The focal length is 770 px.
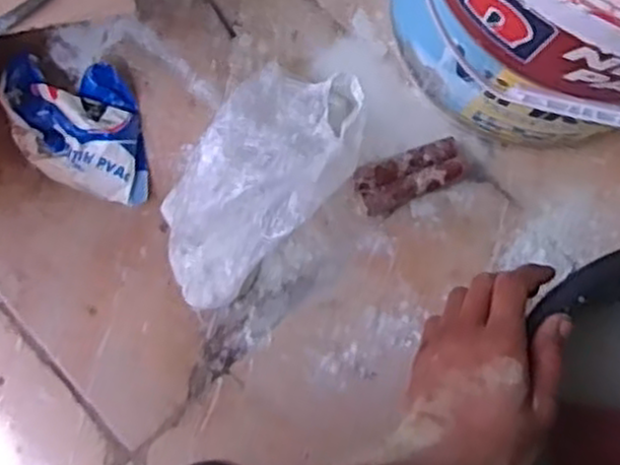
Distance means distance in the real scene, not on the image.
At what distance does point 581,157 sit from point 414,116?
16.0 cm

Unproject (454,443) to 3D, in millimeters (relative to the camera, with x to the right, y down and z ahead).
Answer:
(86, 125, 481)

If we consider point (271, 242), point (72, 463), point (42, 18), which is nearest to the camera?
point (42, 18)

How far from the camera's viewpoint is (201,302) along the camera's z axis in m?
0.663

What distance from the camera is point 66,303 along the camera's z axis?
2.264 ft

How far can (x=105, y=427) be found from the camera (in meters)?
0.683

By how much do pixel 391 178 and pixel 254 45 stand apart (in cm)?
18.4

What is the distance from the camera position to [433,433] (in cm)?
49.2

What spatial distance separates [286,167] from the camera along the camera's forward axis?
61.7 cm

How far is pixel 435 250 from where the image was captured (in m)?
0.705

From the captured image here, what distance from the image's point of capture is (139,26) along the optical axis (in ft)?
2.350

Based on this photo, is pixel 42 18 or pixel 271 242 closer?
pixel 42 18

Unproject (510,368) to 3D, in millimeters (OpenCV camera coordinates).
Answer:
(121, 81, 485)

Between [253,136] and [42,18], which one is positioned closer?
[42,18]

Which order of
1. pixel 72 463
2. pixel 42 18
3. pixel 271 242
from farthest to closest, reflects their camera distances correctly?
1. pixel 72 463
2. pixel 271 242
3. pixel 42 18

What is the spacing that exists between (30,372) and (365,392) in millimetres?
297

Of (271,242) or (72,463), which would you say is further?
(72,463)

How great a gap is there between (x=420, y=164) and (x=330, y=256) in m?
0.114

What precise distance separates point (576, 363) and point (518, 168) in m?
0.184

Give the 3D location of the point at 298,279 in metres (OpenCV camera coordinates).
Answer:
(-0.011, 0.041, 0.698)

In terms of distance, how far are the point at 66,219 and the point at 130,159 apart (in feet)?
0.271

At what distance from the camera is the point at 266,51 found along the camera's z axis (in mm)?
716

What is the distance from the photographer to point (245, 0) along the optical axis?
0.719m
